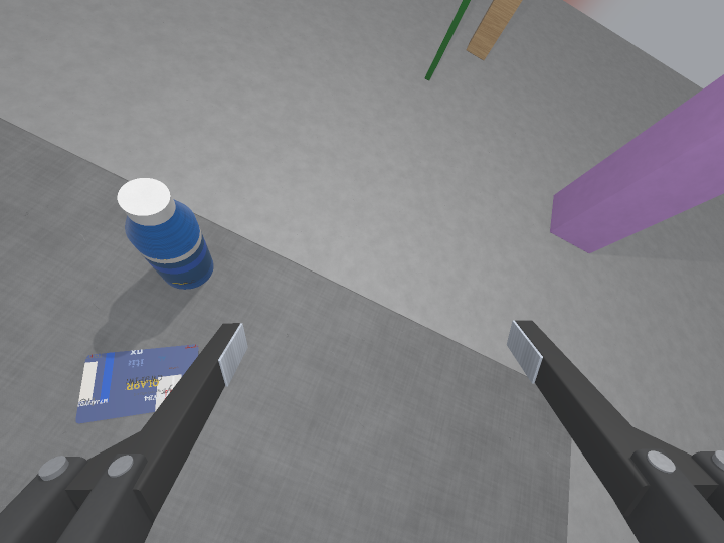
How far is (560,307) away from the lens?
154.8 centimetres

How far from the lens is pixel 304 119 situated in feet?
5.06

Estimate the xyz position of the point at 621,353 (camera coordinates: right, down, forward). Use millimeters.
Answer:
(1330, 419, 1546)

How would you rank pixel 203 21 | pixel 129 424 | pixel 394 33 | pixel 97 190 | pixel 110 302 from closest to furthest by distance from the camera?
1. pixel 129 424
2. pixel 110 302
3. pixel 97 190
4. pixel 203 21
5. pixel 394 33

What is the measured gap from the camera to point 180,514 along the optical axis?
9.37 inches

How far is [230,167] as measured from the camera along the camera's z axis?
132.2 centimetres

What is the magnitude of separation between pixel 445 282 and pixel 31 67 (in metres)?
1.97

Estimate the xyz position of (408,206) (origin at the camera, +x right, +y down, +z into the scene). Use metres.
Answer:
(0.235, -0.326, 1.518)

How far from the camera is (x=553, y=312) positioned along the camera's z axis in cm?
152.2

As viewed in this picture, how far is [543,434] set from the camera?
348mm

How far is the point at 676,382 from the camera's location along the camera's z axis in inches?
61.97

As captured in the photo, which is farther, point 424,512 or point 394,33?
point 394,33

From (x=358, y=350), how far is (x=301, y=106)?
1595 mm

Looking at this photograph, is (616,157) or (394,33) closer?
(616,157)

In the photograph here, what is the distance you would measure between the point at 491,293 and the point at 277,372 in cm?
136.1

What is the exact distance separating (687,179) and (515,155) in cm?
84.8

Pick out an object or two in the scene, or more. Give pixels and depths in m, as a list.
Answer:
- card (131, 381): 0.260 m
- bottle (165, 233): 0.218 m

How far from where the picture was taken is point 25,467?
0.736 ft
